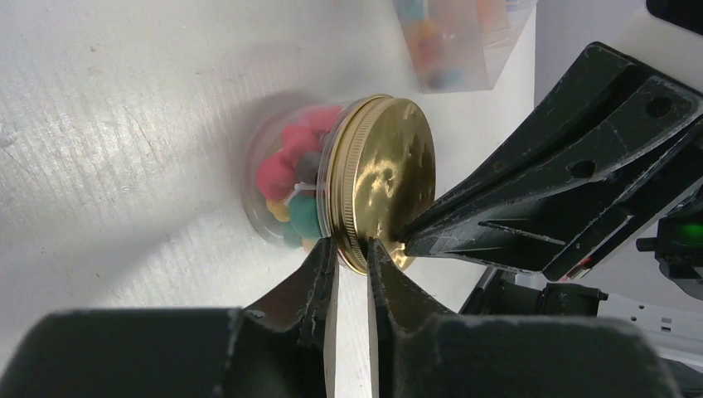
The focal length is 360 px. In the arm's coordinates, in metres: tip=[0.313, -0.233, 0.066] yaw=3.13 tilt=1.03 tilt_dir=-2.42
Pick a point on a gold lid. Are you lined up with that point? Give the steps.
Gold lid: pixel (381, 162)
Where the gripper would land, going straight down: (282, 225)
Offset right in the image ~ 0.019 m
Offset up in the image ~ 0.033 m
Image right, in the arm's axes = (cos(yaw), sin(yaw)) = (cos(3.13), sin(3.13)) = (-1.000, 0.012)
Image up, in the arm's axes = (-sin(yaw), cos(yaw)) = (-0.012, -1.000)
Move = offset right * image right + offset up * image up = 0.019 * (-1.000, 0.012) + 0.033 * (-0.012, -1.000) = (-0.019, -0.033) m
New position = tip + move = (0.313, -0.233) + (-0.019, -0.033) = (0.294, -0.266) m
Length of the move = sqrt((-0.019)**2 + (-0.033)**2) = 0.038 m
Lined up (within 0.02 m)? 0.038 >= 0.02, so no
